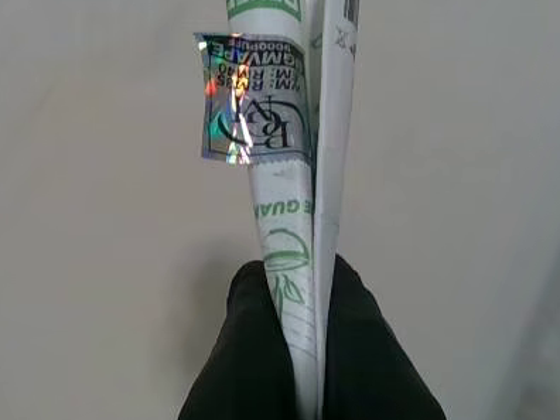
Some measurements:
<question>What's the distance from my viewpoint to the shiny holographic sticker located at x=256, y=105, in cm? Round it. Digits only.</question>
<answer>8</answer>
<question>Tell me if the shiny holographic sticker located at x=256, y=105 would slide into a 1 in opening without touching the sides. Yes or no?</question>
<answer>Yes</answer>
